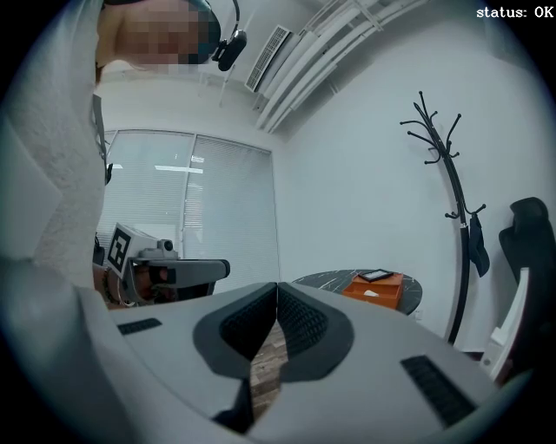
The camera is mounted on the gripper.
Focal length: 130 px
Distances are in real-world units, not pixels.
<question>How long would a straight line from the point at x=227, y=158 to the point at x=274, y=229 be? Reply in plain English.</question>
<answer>Roughly 109 centimetres.</answer>
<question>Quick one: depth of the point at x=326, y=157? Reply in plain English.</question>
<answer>Around 138 centimetres.</answer>
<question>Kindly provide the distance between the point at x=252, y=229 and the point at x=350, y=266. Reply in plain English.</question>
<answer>About 112 centimetres apart.</answer>
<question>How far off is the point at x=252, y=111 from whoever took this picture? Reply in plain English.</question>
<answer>It's 188 centimetres away.</answer>
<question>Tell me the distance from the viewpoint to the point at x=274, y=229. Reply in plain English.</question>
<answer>Its depth is about 169 centimetres.</answer>
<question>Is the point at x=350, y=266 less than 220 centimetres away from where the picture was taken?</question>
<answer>yes</answer>
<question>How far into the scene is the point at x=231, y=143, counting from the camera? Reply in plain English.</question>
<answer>Maybe 159 centimetres.</answer>
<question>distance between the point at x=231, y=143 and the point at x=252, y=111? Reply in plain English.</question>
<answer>Just about 91 centimetres.</answer>
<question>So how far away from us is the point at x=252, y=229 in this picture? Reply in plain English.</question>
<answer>155 centimetres from the camera.</answer>
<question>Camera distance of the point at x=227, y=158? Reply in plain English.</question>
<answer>It's roughly 153 centimetres from the lens.</answer>
